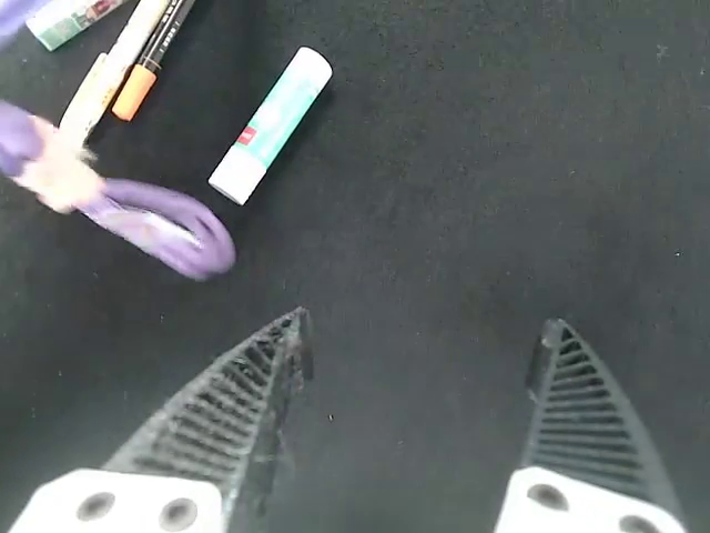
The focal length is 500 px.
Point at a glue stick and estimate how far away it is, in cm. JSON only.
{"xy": [269, 124], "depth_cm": 23.3}
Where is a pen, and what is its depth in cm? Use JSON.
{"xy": [112, 61], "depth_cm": 23.9}
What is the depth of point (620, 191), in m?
0.273
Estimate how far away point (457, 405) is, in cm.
25.9
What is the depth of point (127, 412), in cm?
24.3
